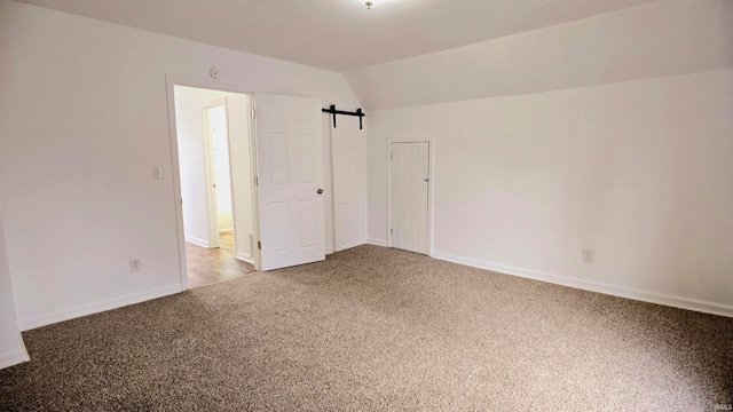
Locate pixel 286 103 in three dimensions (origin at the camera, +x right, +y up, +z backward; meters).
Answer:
(-0.95, 1.23, -4.28)

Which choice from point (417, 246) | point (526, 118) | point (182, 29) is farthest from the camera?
point (417, 246)

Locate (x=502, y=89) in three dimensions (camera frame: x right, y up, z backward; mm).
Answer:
(1501, 1285, -3957)

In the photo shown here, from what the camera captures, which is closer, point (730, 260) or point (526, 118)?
point (730, 260)

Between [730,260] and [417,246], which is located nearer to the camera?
[730,260]

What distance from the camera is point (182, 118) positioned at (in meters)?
5.61

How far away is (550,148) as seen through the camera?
377 centimetres

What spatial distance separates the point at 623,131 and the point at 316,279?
3367 millimetres

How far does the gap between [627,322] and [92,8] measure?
4872 mm

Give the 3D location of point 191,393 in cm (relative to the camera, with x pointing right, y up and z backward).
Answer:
(-99, -107, -204)

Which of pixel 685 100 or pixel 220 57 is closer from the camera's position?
pixel 685 100

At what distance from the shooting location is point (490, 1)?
2625 mm

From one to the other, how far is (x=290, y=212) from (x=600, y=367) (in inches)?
133

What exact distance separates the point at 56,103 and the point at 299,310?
2582mm

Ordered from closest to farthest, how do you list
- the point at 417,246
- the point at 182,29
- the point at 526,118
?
the point at 182,29, the point at 526,118, the point at 417,246

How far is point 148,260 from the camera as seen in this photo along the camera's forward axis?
3.42 meters

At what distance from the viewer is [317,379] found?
2160 mm

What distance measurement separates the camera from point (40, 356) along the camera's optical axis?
7.91ft

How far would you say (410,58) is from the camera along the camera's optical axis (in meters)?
4.16

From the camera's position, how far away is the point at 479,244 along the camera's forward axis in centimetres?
439

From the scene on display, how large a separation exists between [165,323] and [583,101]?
430 centimetres

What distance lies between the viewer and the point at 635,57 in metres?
3.06

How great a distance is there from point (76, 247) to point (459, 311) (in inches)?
130
